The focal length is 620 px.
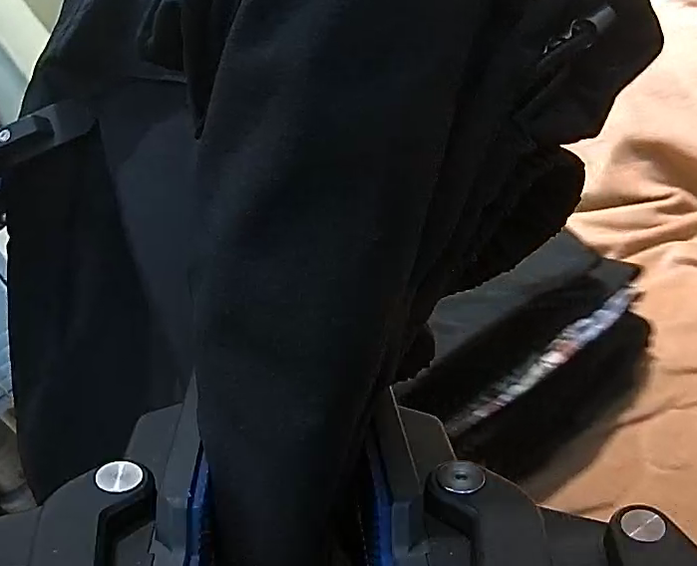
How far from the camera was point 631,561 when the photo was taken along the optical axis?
65 millimetres

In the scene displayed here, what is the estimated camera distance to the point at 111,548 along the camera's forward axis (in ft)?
0.223

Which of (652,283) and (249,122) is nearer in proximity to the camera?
(249,122)

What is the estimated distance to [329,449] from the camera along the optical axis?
0.272 feet

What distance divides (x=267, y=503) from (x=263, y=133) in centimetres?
5.1

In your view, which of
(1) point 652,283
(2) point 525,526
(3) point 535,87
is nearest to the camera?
(2) point 525,526

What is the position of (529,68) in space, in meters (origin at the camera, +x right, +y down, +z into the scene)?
(0.031, -0.035, 0.098)

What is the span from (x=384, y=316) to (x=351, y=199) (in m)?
0.016

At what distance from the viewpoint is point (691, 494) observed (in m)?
0.233

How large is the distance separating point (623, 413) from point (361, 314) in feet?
0.801

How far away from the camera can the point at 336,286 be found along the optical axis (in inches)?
3.28

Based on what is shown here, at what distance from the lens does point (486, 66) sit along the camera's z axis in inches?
3.75

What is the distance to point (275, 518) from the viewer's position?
0.082 m

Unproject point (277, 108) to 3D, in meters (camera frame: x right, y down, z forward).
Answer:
(-0.009, -0.024, 0.083)

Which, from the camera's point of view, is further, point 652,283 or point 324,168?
point 652,283

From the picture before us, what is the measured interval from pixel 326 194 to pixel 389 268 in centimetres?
1.3

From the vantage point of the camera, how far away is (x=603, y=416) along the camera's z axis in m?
0.285

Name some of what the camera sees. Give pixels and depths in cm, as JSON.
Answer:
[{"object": "pants", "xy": [325, 88], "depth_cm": 8.1}]
